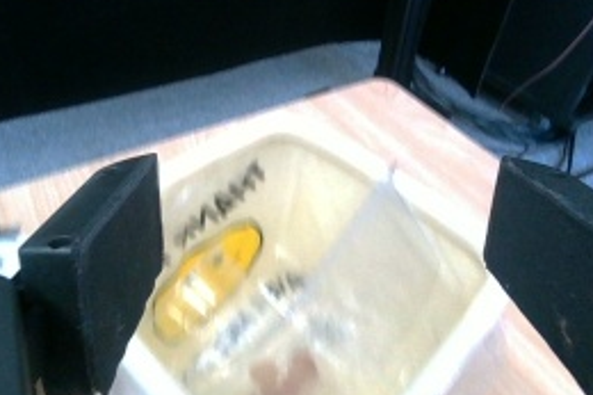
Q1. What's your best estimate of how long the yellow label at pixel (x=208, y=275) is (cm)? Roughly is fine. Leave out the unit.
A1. 9

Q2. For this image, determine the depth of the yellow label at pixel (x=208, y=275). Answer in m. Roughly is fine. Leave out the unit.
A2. 0.31

